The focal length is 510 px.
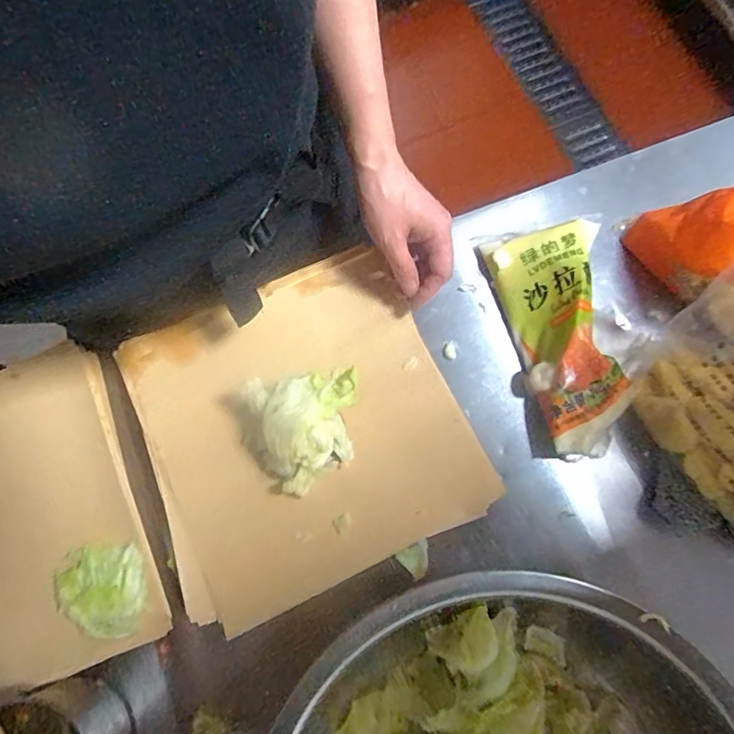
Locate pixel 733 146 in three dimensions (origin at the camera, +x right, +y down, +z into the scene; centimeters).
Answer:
(43.7, -26.3, 60.5)

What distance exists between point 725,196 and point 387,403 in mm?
398

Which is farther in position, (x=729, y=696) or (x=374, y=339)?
(x=374, y=339)

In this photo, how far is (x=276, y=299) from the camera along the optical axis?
22.10 inches

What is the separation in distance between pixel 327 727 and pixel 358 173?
0.496m

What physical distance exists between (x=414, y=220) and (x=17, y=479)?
466 mm

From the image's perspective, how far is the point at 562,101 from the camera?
1586 mm

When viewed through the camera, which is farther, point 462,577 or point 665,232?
point 665,232

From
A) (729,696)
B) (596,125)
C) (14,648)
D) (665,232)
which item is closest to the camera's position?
(729,696)

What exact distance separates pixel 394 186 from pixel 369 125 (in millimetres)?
57

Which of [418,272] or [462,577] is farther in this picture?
[418,272]

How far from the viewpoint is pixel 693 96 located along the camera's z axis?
52.26 inches

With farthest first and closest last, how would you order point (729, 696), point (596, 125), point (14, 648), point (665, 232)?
point (596, 125) > point (665, 232) > point (14, 648) > point (729, 696)

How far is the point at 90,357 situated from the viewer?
1.790 feet

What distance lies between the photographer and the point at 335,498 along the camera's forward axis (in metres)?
0.508

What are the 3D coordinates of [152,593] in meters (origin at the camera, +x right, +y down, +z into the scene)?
(-0.196, 0.207, 0.463)

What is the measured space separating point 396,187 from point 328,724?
0.484 meters

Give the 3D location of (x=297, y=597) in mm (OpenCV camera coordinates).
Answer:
(-66, 219, 481)

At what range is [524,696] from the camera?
435 mm

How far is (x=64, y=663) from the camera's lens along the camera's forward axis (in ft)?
1.465

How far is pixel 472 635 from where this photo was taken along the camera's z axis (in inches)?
16.83

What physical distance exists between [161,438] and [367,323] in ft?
0.812

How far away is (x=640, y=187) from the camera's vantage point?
576mm
